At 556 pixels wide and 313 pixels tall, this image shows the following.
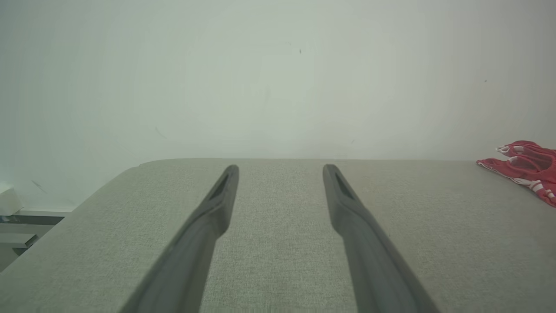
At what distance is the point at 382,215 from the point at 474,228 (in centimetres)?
13.0

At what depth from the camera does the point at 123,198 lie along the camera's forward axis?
0.347 meters

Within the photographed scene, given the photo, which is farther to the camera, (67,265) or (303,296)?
(67,265)

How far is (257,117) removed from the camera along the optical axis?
0.614m

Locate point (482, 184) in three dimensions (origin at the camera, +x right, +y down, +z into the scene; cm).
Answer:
(40.9, 3.7, 40.2)

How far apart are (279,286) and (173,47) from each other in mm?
599

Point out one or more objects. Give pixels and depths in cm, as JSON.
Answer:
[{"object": "low ledge", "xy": [49, 213], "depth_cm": 69.4}]

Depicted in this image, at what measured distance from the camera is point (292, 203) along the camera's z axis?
327 mm

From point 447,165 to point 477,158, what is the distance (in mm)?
358

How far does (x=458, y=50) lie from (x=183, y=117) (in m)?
0.801

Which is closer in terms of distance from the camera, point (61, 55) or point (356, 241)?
point (356, 241)

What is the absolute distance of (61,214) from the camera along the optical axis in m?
0.697

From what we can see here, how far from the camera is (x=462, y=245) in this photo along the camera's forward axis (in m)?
0.260

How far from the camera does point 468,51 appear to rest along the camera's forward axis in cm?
56.4

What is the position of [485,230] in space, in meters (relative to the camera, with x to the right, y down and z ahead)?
(0.294, 0.091, 0.284)

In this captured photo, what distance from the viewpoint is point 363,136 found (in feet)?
2.142

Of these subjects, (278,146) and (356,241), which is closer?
(356,241)

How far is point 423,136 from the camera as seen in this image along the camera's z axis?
662 mm
